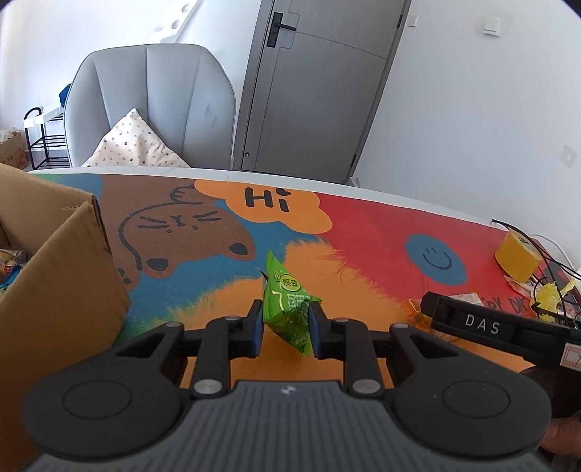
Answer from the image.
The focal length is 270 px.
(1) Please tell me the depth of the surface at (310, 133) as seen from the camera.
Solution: 1690 millimeters
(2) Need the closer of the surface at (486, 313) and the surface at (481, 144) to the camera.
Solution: The surface at (486, 313)
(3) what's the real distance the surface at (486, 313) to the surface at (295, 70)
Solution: 1670 millimeters
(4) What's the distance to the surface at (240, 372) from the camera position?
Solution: 156 millimeters
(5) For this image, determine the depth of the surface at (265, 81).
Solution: 1423 millimeters
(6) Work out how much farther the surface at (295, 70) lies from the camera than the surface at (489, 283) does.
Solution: 1110 millimeters
